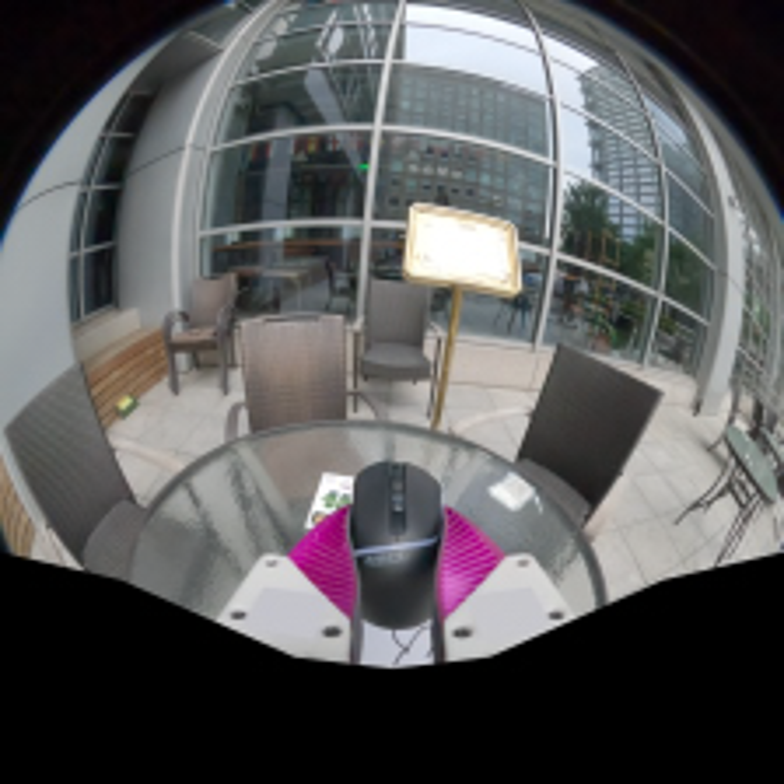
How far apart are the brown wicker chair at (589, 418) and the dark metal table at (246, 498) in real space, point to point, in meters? 1.176 metres
